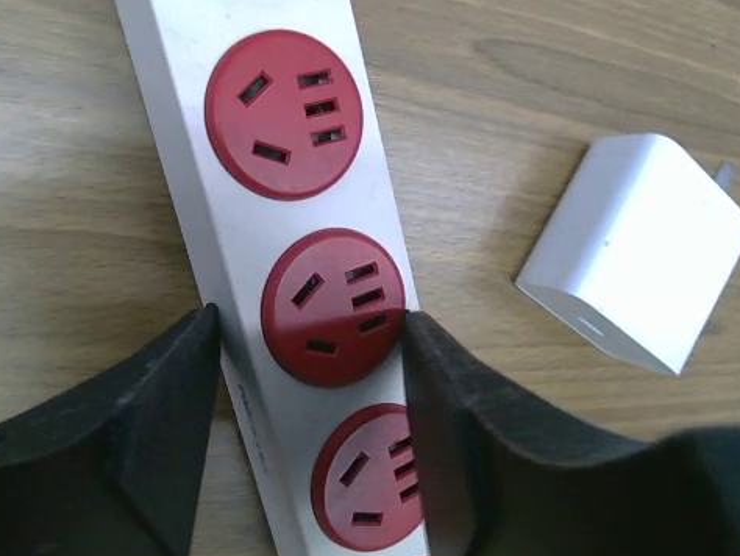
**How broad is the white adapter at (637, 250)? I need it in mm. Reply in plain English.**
A gripper closing on the white adapter at (637, 250) needs an opening of about 57 millimeters.

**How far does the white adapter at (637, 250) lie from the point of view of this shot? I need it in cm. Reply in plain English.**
The range from the camera to the white adapter at (637, 250) is 17.5 centimeters.

